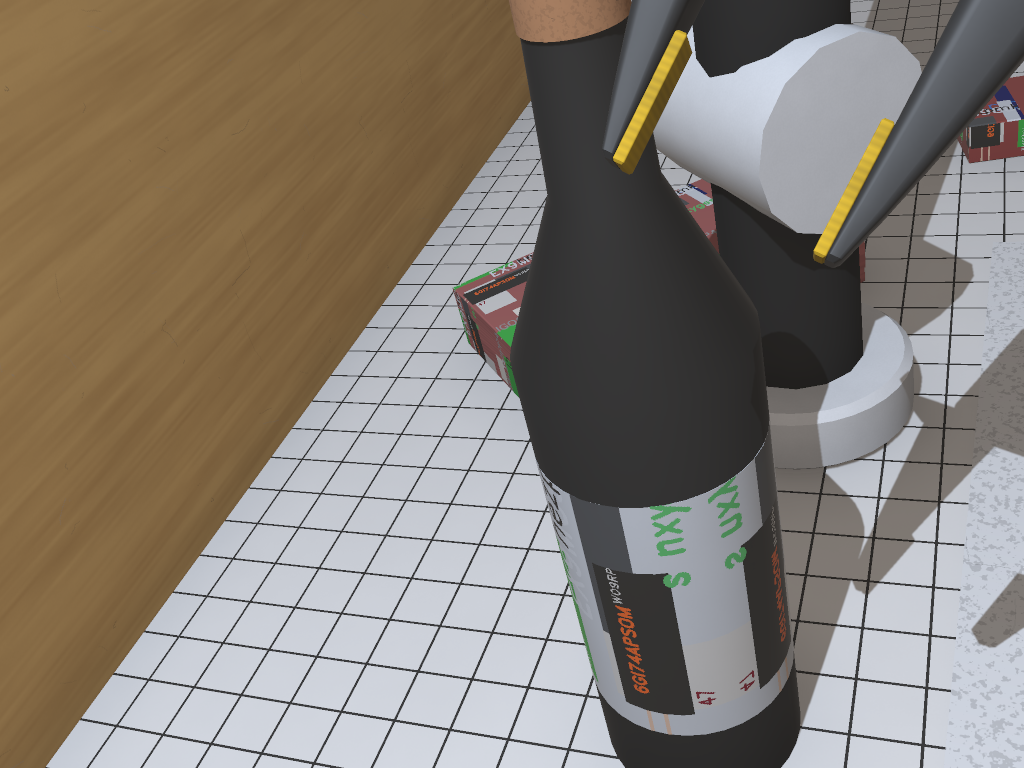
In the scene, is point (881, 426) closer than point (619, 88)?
No

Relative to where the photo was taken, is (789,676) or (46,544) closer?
(789,676)

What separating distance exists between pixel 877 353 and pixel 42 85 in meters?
0.41

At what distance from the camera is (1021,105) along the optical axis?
2.423 ft

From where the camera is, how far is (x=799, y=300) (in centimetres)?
51.1

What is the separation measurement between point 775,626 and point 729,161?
192 mm

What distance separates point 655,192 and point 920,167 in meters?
0.11

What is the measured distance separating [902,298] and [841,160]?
207 mm

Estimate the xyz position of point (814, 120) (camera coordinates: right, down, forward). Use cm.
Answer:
(12.0, -10.5, 44.4)

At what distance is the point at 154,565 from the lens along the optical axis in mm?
560

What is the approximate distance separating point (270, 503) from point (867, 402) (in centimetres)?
31.9

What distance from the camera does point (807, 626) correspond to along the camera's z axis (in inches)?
18.49

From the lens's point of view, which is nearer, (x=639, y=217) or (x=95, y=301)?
(x=639, y=217)

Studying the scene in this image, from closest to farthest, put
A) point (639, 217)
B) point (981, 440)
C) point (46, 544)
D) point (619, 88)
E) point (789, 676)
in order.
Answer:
point (619, 88) < point (639, 217) < point (789, 676) < point (46, 544) < point (981, 440)

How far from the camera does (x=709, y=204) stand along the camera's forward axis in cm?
69.0

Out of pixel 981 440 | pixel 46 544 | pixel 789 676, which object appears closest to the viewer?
pixel 789 676

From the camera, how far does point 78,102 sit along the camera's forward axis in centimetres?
50.4

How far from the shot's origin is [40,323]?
1.599 ft

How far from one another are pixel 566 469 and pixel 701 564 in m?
0.05

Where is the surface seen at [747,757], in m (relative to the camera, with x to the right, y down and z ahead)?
(0.085, 0.135, 0.404)

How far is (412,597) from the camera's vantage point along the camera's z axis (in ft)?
1.75

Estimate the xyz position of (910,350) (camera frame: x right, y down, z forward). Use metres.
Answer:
(0.196, -0.017, 0.550)

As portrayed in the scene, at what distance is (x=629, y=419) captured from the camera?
31.1 cm
